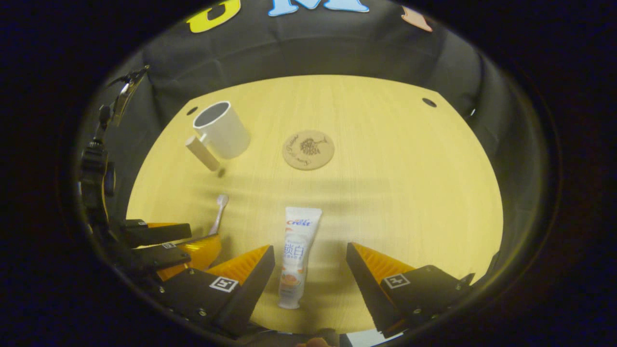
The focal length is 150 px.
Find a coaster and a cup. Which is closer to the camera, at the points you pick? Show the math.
Coaster: pixel (309, 145), depth ≈ 27.9 cm
Cup: pixel (219, 128), depth ≈ 20.7 cm
Compare the depths: 20.7 < 27.9
Closer: cup
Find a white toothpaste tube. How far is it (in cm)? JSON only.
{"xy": [301, 217], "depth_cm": 20.4}
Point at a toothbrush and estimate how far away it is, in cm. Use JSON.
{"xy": [221, 200], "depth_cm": 23.4}
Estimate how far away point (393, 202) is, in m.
0.214
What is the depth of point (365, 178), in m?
0.239
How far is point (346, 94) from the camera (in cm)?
36.1
